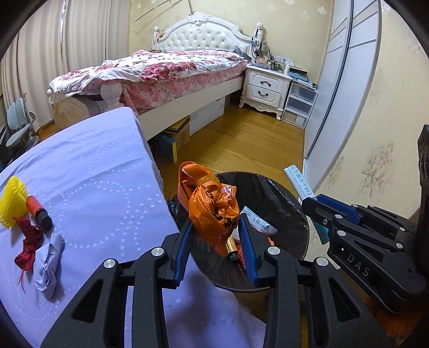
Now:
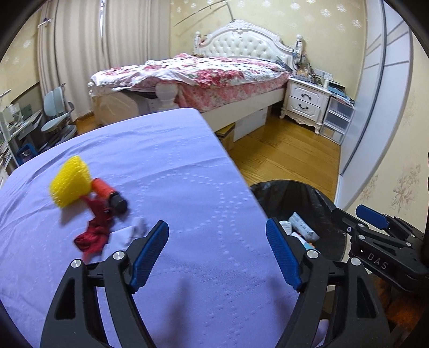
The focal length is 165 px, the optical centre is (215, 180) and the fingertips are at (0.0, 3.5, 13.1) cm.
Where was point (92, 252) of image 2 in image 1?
[27, 269]
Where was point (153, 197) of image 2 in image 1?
[71, 211]
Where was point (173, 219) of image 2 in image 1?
[84, 233]
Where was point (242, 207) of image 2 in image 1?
[148, 216]
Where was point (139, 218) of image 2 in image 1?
[57, 234]
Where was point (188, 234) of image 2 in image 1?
[94, 250]
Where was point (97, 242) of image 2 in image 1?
[30, 260]
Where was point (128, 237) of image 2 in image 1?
[46, 255]
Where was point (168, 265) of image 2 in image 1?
[77, 282]
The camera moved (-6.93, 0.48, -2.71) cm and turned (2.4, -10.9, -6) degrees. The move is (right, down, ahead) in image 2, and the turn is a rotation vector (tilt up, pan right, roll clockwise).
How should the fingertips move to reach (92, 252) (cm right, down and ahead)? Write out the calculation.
Match in image 1: (27, 269)
Lens distortion: too large to triangulate
Depth by eye ≈ 11.8 cm
Right of the camera ≈ -12.2 cm
Down from the camera ≈ 7.2 cm
Offset = (right, down, depth) − fingertips = (-12.2, 7.2, 11.8) − (0.0, 3.5, 13.1) = (-12.2, 3.7, -1.3) cm
Is that point where the fingertips would close? no
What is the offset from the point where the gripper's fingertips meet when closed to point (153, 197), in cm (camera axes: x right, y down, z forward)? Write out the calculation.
Match in image 1: (71, 211)
Lens distortion: too large to triangulate
Depth by eye ≈ 19.1 cm
Right of the camera ≈ -7.6 cm
Down from the camera ≈ 2.2 cm
Offset = (right, down, depth) − fingertips = (-7.6, 2.2, 19.1) − (0.0, 3.5, 13.1) = (-7.6, -1.3, 6.0) cm
Is that point where the fingertips would close? no
